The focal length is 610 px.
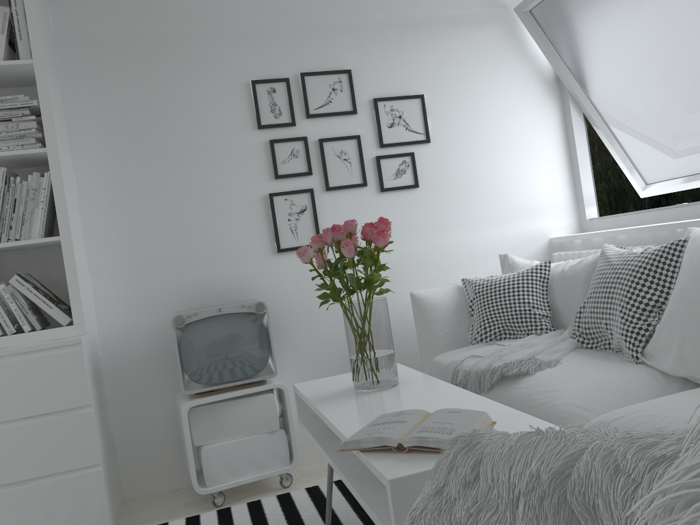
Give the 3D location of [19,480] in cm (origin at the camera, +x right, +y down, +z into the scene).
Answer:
(-129, 85, 237)

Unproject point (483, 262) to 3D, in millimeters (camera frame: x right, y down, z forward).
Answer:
(749, -2, 3395)

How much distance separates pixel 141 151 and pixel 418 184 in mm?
1436

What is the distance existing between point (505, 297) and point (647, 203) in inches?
274

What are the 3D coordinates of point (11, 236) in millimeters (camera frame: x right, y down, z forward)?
(-1426, -108, 2557)

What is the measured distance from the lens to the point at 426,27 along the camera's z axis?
132 inches

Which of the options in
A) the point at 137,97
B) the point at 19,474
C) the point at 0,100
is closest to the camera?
the point at 19,474

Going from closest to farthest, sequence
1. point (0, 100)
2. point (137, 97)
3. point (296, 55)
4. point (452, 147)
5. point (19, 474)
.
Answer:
point (19, 474)
point (0, 100)
point (137, 97)
point (296, 55)
point (452, 147)

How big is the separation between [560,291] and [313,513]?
4.82ft

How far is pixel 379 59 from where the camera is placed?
3.27 meters

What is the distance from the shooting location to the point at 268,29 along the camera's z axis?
3122 mm

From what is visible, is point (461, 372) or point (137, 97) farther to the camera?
point (137, 97)

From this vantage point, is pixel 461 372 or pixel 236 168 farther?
pixel 236 168

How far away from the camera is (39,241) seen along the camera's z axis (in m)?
2.54

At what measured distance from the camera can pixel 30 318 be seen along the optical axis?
2.54m

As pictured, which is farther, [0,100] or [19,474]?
[0,100]

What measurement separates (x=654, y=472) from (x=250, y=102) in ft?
9.09

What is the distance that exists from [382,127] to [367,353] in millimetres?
1580

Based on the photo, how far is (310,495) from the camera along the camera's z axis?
259 cm

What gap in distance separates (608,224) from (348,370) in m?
1.63

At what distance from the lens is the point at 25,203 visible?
8.48 feet

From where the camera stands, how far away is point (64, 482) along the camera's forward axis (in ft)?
7.92

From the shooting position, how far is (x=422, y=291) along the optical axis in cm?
305
